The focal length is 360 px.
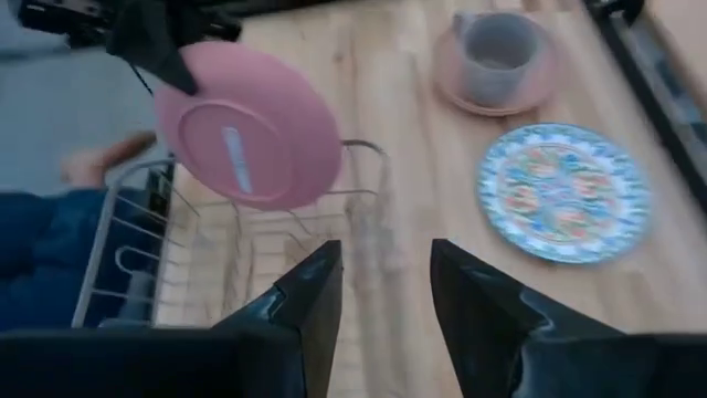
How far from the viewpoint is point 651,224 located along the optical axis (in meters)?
0.426

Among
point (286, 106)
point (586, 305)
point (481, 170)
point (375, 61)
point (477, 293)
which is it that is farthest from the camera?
point (375, 61)

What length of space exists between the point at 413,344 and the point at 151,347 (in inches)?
16.46

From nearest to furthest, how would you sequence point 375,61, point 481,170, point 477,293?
point 477,293, point 481,170, point 375,61

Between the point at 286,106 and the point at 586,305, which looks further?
the point at 586,305

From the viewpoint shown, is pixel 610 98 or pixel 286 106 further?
pixel 610 98

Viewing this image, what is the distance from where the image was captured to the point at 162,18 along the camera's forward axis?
0.873ft

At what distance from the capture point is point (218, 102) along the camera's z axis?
296 mm

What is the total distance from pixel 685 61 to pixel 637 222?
28.4 centimetres

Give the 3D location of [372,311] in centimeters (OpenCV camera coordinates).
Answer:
(2.4, 13.7, 43.7)

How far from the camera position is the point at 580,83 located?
53.0 centimetres

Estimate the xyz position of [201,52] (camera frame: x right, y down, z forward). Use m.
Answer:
(-0.119, -0.114, 0.279)

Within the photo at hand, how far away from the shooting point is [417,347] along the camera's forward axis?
41.2 centimetres

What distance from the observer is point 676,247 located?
16.32 inches

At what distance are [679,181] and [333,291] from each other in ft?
1.817

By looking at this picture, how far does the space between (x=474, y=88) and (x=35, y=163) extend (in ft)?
6.963

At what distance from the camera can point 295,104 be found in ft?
0.954

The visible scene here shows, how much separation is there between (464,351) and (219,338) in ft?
0.218

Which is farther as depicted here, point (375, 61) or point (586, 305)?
point (375, 61)

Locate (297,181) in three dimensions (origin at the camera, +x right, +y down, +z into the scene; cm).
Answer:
(-5.4, -1.6, 34.8)

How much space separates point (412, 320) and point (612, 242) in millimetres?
255

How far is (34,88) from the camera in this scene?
196.2cm

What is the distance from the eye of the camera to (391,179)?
0.508 metres
